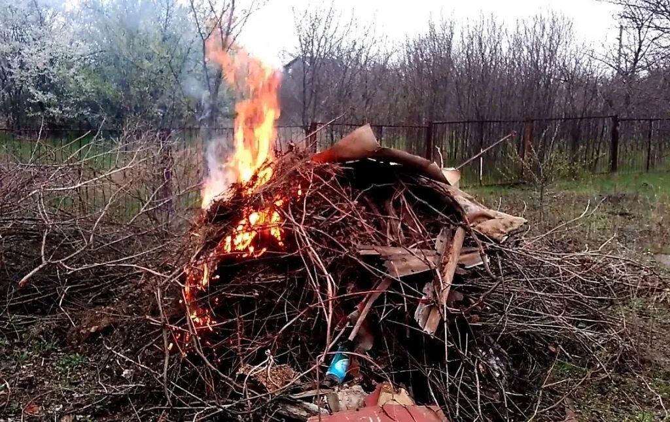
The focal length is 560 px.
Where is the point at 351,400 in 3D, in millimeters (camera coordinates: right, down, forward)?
(93, 1099, 3270)

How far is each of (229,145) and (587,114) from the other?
1067 centimetres

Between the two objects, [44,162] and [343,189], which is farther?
[44,162]

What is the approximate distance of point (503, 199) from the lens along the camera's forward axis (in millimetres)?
10852

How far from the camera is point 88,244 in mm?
4980

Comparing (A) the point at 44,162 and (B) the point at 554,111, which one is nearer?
(A) the point at 44,162

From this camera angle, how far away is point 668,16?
15.0m

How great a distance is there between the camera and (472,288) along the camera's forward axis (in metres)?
4.27

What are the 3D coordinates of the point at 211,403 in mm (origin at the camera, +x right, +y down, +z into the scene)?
(-750, 1163, 3400)

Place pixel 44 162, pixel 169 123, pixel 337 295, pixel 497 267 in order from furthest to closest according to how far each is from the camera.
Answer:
pixel 169 123
pixel 44 162
pixel 497 267
pixel 337 295

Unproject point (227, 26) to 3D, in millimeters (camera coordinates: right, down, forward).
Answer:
(-1754, -3007, 9164)

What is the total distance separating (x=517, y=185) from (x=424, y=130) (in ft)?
8.19

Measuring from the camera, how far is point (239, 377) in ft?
11.8

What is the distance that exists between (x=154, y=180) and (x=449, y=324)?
512 centimetres

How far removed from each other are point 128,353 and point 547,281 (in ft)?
11.2

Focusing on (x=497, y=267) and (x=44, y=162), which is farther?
(x=44, y=162)

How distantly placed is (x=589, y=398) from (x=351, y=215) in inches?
82.0

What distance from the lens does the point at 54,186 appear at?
18.5ft

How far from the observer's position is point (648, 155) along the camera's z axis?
556 inches

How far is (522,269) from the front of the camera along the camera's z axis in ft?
15.0

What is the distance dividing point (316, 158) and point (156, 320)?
1.67 meters

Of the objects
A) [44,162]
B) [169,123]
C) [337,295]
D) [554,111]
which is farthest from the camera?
[554,111]

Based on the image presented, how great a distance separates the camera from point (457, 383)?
3.59 metres
